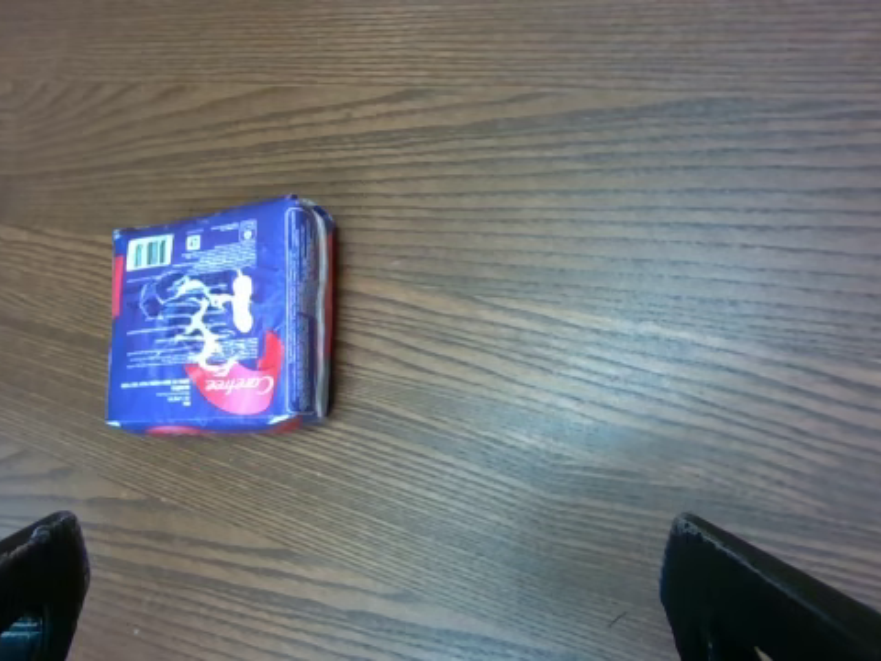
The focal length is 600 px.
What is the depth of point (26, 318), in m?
0.453
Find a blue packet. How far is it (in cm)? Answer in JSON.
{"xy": [219, 364], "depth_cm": 31.1}
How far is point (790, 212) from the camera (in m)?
0.279
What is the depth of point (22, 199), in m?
0.476
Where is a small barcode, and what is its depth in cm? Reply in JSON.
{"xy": [149, 250], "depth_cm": 34.1}
